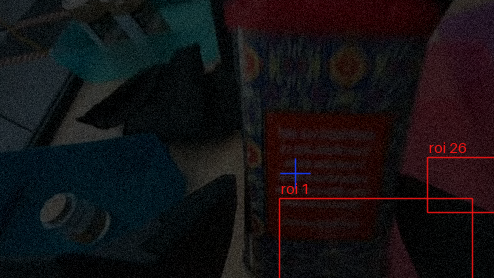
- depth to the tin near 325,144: 8 cm.
